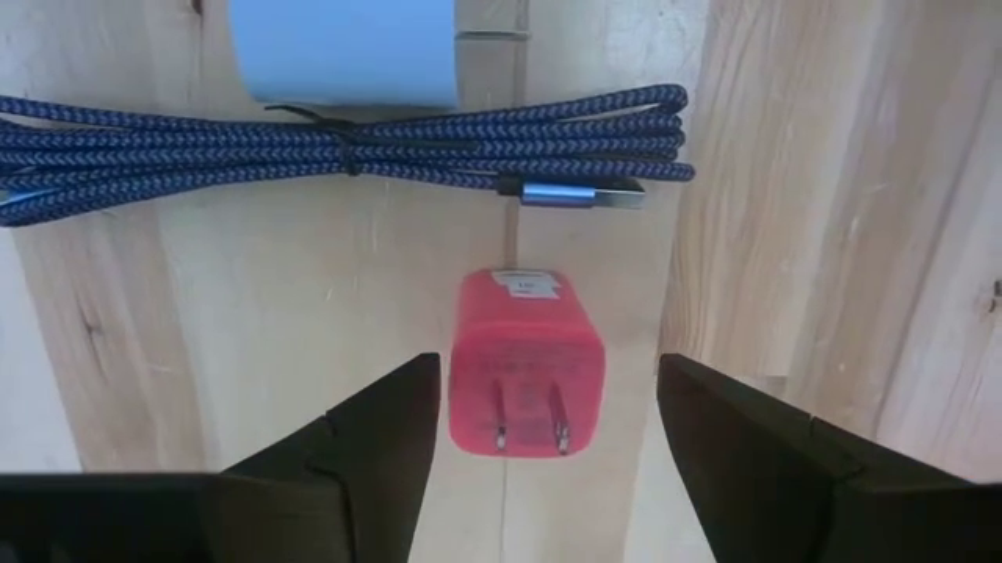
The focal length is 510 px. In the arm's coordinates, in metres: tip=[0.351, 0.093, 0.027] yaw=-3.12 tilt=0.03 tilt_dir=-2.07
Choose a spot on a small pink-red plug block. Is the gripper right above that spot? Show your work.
Small pink-red plug block: pixel (528, 368)
Going straight down, the gripper lands at: (551, 370)
Offset right in the picture ≈ -0.005 m
Offset up in the picture ≈ 0.000 m
Picture right, in the arm's axes = (cos(yaw), sin(yaw)) = (cos(-3.12), sin(-3.12)) = (-1.000, -0.022)
Picture up, in the arm's axes = (-sin(yaw), cos(yaw)) = (0.022, -1.000)
Move = offset right · picture right + offset up · picture up = -0.005 · (-1.000, -0.022) + 0.000 · (0.022, -1.000) = (0.005, 0.000) m
New position = tip + move = (0.351, 0.093) + (0.005, 0.000) = (0.356, 0.093) m
Distance to move = √(0.005² + 0.000²) = 0.005 m
Lined up (within 0.02 m)? 0.005 < 0.02, so yes
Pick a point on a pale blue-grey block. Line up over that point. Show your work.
Pale blue-grey block: pixel (346, 46)
Going straight down, the gripper lands at: (551, 370)
Offset right in the picture ≈ -0.042 m
Offset up in the picture ≈ 0.065 m
Picture right, in the arm's axes = (cos(yaw), sin(yaw)) = (cos(-3.12), sin(-3.12)) = (-1.000, -0.022)
Picture up, in the arm's axes = (-sin(yaw), cos(yaw)) = (0.022, -1.000)
Move = offset right · picture right + offset up · picture up = -0.042 · (-1.000, -0.022) + 0.065 · (0.022, -1.000) = (0.043, -0.064) m
New position = tip + move = (0.351, 0.093) + (0.043, -0.064) = (0.394, 0.029) m
Distance to move = √(0.043² + (-0.064)²) = 0.077 m
Lined up to begin with (within 0.02 m)? 0.077 ≥ 0.02, so no
